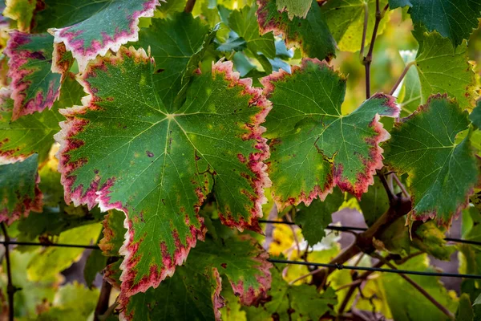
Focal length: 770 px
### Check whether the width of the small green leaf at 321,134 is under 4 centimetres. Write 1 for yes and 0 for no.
0

